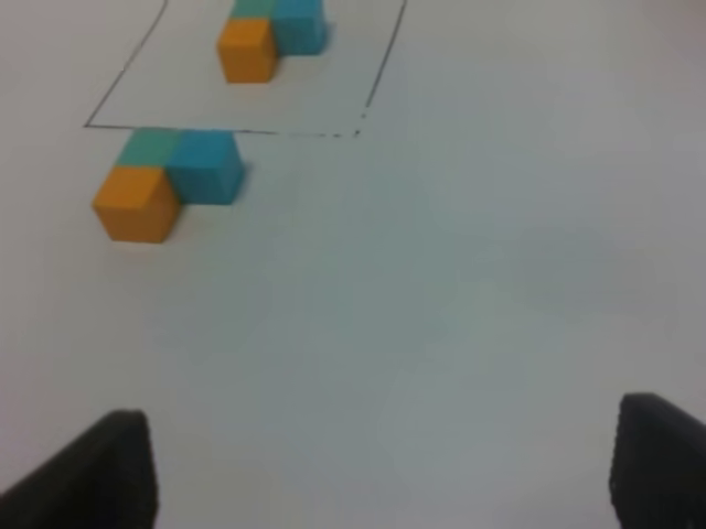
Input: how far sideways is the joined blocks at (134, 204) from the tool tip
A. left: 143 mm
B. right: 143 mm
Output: A.
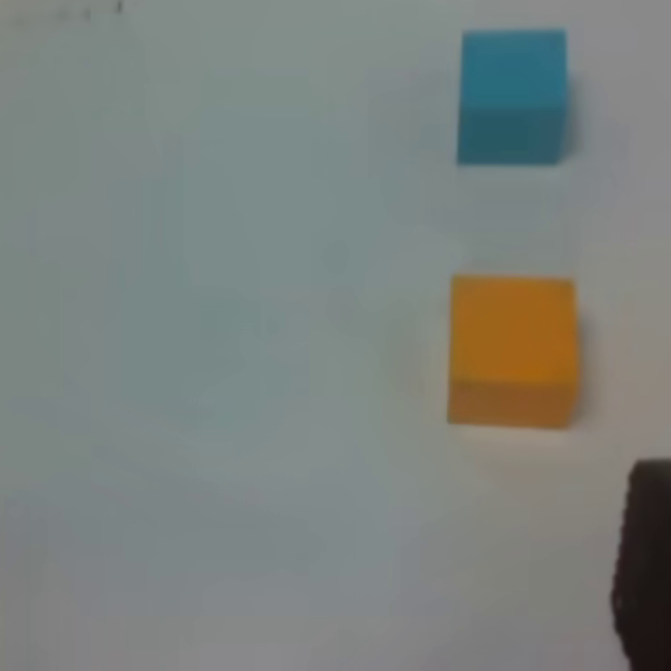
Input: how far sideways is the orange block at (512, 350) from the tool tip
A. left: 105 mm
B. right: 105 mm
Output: B.
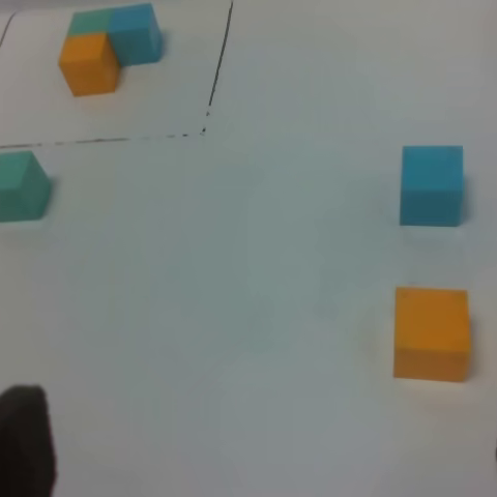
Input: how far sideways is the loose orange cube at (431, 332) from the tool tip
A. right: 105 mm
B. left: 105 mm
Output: A.
